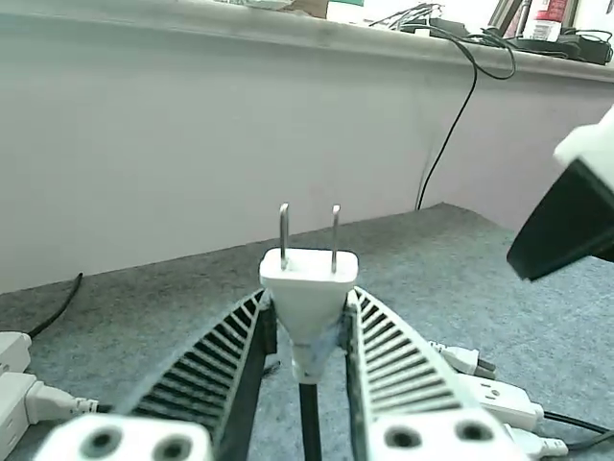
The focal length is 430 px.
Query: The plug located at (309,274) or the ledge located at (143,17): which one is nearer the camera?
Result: The plug
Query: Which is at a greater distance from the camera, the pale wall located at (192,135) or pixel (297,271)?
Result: The pale wall located at (192,135)
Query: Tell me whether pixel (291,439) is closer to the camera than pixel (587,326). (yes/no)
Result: Yes
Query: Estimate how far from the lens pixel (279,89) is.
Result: 49.4 centimetres
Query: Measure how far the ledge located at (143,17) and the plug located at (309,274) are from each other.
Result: 34.7 centimetres
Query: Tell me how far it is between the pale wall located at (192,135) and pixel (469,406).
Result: 42.5 centimetres
